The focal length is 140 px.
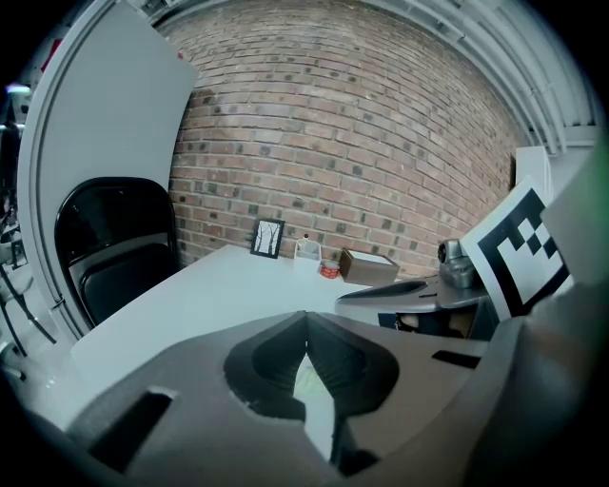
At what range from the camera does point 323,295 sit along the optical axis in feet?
1.289

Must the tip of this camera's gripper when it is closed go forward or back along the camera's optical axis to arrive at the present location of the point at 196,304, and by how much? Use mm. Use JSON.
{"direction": "forward", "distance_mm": 135}

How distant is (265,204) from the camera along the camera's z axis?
543 millimetres

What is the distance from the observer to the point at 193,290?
279 millimetres

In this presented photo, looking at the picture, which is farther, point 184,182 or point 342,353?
point 184,182

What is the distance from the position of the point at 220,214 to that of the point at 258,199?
0.603 feet

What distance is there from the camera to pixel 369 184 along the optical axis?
0.516 metres

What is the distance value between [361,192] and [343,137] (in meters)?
0.226

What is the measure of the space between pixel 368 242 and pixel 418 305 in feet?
1.786

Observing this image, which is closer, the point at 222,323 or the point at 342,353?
the point at 342,353

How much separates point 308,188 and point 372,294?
47.6cm

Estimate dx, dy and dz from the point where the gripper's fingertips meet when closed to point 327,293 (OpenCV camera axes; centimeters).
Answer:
(6.1, 10.0, 29.5)

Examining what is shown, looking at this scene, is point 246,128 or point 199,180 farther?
point 199,180

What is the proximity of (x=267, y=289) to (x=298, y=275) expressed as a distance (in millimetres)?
134

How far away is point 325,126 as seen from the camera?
18.09 inches

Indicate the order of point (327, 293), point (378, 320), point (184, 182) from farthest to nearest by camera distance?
point (184, 182)
point (327, 293)
point (378, 320)

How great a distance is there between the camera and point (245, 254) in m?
0.534

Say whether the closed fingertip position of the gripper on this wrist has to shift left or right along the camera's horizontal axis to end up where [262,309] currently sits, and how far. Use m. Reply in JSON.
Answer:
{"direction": "left", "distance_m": 0.101}

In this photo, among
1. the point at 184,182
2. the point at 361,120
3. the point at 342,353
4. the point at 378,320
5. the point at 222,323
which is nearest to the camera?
the point at 342,353

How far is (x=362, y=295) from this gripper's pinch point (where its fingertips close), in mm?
52

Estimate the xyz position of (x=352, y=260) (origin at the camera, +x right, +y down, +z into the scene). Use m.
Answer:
(0.162, 0.064, 0.469)

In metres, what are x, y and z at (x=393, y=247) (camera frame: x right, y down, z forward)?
(0.399, 0.029, 0.584)

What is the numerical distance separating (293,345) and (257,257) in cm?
48.6

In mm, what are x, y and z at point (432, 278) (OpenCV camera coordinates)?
(126, 37, 112)

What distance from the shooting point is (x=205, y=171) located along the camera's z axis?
1.656ft

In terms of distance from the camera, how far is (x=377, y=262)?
47.7 centimetres

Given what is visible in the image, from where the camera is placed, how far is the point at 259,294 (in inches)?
13.33
